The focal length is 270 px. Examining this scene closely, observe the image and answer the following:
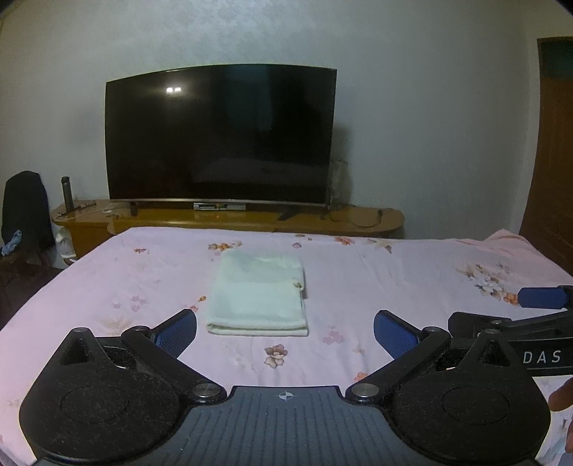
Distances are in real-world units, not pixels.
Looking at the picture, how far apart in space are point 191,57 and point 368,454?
174.3cm

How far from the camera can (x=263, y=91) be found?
3.784 feet

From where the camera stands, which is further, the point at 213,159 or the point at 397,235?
the point at 397,235

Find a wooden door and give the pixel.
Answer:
(554,149)

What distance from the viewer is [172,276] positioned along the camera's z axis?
627mm

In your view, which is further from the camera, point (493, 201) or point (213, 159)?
point (493, 201)

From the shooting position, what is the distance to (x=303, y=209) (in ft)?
4.825

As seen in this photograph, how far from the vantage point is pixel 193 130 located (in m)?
1.201

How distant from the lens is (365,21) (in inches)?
47.49

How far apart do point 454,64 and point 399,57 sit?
0.423 meters

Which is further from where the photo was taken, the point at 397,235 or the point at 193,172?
the point at 397,235

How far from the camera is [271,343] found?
456mm

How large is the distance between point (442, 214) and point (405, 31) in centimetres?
125.5

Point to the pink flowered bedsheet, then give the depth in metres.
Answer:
(395, 279), 0.695 metres

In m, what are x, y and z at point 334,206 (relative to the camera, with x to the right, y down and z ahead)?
(0.272, -0.153, 1.542)

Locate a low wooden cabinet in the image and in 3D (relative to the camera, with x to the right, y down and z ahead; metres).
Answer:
(228, 218), at (-0.280, -0.073, 1.300)

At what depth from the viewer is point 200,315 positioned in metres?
0.510

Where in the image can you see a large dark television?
(221, 136)

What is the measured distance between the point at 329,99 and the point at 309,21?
600 mm

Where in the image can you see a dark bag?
(26, 210)

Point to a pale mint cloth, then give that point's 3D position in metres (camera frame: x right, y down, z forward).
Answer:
(259, 294), at (-0.061, 0.136, 0.596)

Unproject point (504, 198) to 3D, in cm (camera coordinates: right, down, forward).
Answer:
(170.1, -29.7, 160.0)

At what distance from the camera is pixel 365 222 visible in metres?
1.364
